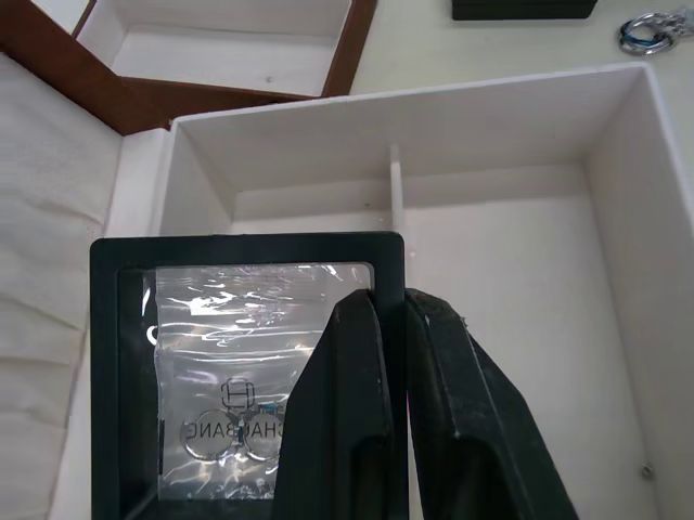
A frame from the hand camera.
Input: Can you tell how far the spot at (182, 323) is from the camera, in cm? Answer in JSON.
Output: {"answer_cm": 10}
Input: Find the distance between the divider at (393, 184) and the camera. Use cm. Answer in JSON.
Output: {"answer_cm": 16}
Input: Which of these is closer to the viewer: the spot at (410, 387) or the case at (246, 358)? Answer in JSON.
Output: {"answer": "spot at (410, 387)"}
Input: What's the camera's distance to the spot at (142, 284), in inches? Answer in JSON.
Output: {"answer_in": 4}
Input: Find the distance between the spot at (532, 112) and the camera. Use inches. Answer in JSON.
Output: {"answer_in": 6}
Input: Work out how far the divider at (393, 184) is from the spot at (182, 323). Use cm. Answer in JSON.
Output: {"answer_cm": 9}
